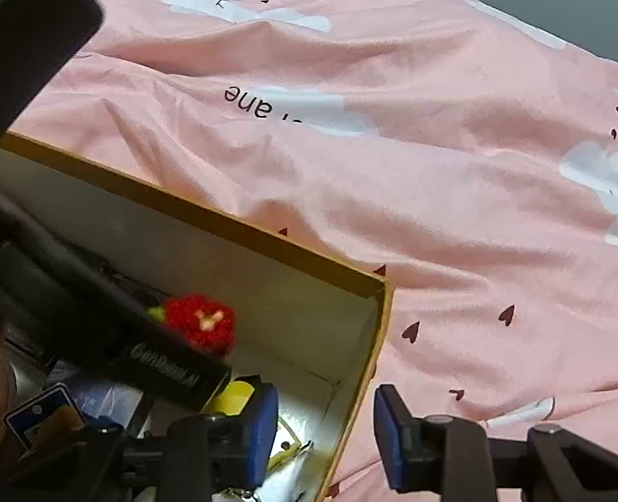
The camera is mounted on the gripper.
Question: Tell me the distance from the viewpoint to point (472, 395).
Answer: 285 millimetres

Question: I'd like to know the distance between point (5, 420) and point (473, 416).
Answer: 262 millimetres

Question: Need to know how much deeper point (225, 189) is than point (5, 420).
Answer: 157 millimetres

